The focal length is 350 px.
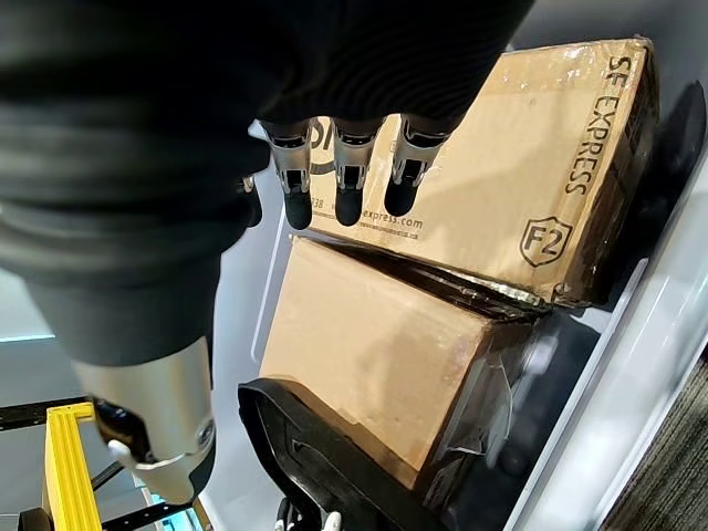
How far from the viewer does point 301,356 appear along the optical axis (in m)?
0.360

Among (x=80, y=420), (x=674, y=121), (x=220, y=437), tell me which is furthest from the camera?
(x=80, y=420)

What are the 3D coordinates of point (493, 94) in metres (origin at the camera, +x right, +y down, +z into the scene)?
(0.095, -0.114, 0.213)

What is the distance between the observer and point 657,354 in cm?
13.6

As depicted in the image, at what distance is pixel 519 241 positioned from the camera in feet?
0.647

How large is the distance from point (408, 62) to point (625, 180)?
0.215m

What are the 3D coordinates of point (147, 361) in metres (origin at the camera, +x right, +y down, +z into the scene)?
(-0.033, 0.014, 0.062)

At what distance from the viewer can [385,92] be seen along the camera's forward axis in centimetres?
8.0

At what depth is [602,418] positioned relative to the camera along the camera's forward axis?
0.483ft

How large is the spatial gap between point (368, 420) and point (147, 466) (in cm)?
25.1

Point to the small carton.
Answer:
(520, 165)

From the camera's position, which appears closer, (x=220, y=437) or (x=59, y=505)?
(x=220, y=437)

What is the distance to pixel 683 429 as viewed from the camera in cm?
49.2

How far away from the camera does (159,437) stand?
7.2cm

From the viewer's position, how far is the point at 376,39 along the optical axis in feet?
0.214

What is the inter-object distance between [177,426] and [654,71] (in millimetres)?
265

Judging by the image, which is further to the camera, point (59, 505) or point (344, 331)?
point (59, 505)

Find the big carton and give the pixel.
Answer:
(377, 365)

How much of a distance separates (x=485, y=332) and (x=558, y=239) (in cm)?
8.7
